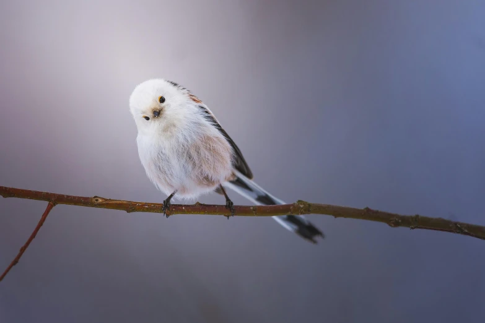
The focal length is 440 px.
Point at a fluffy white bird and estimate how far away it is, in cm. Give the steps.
Position in the image: (194, 151)
Edge pixels: (131, 97), (315, 242)
Apparent size = √((315 − 131)² + (242 − 97)²) = 234 px
Actual size ≈ 11.5 cm
Distance = focal length × actual size ÷ apparent size = 440 × 11.5 ÷ 234 = 21.6 cm
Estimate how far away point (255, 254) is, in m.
0.262
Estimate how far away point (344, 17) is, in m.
0.253
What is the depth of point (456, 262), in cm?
24.3
